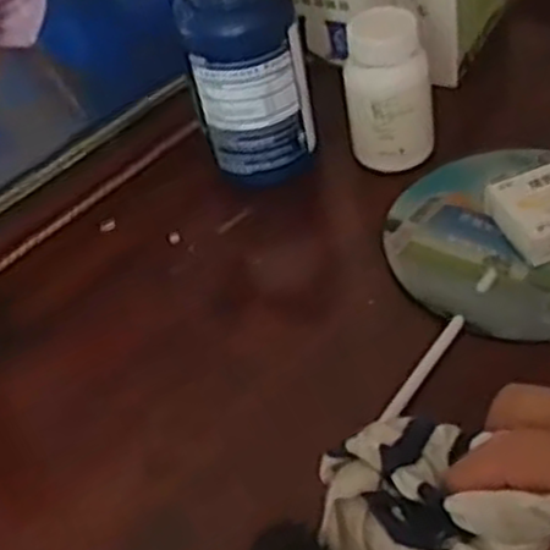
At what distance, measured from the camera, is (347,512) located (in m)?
0.416

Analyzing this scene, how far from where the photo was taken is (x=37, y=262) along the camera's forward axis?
0.621 metres

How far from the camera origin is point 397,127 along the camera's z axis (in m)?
0.599

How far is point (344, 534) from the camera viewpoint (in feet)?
1.368

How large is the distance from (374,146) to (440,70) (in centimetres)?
11.5

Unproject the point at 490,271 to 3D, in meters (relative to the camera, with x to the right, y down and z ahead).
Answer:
(0.125, -0.002, 0.537)

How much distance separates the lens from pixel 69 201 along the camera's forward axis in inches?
24.73

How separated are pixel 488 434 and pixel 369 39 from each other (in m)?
0.270

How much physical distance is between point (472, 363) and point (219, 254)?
0.628 ft

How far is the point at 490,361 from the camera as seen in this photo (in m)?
0.500

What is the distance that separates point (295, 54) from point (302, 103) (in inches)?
1.43

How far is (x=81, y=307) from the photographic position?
611mm

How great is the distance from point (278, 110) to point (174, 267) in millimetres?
120

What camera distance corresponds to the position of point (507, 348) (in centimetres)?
50.6

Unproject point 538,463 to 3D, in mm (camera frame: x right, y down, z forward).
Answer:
(108, 77, 377)

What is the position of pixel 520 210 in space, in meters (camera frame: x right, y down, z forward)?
(0.145, -0.038, 0.546)

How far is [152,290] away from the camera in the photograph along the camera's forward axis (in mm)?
608

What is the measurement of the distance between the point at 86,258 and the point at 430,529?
321 millimetres
